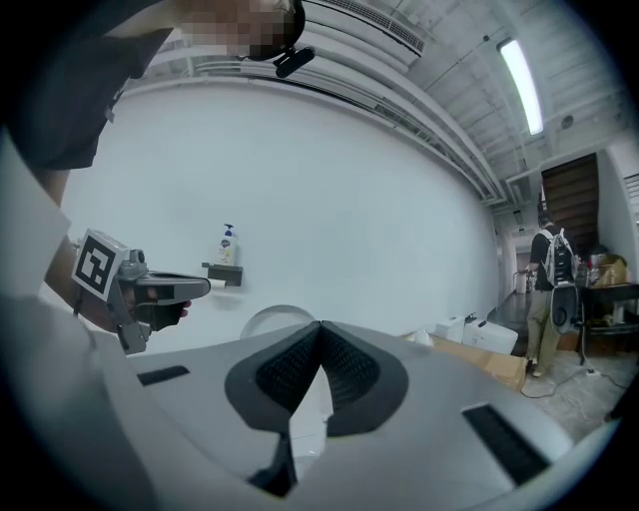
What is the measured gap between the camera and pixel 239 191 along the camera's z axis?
742 mm

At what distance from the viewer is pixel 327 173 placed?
95.3 centimetres

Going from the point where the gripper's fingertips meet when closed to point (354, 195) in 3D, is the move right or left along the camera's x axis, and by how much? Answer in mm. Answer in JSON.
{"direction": "right", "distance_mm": 236}

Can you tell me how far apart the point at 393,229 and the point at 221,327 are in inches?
50.25

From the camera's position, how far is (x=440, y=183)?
4.920ft

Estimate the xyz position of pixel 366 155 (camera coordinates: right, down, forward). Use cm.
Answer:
(37.6, -80.3, 111.4)

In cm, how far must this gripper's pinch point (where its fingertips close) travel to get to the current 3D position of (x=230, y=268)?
67.7

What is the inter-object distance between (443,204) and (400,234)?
3.140 ft

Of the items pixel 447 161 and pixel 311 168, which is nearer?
pixel 311 168

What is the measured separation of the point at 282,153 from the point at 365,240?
2.601 ft

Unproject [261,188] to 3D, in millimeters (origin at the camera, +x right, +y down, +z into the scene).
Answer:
(-347, -358, 788)

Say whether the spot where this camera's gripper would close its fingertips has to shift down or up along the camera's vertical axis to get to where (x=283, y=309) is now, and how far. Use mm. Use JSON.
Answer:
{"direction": "down", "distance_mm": 184}

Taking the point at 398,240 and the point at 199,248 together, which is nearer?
the point at 199,248

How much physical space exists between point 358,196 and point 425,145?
1.458 m

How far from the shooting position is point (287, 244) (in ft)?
2.637

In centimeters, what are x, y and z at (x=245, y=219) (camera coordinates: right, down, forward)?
(-40.8, -16.9, 74.1)

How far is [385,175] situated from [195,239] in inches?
56.01

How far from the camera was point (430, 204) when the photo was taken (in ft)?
4.339

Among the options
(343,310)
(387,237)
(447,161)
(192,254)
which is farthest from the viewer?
(447,161)

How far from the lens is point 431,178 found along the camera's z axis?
1.438 m

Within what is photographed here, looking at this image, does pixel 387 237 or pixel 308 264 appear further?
pixel 387 237

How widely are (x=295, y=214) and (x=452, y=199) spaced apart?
2065 millimetres

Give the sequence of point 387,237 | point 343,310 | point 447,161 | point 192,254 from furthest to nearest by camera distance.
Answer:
point 447,161, point 387,237, point 343,310, point 192,254

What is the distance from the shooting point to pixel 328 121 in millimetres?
1038

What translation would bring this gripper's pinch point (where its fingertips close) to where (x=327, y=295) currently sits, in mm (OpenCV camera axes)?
(41, 205, 735)

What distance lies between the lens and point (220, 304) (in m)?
0.649

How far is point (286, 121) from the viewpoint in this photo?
0.899 metres
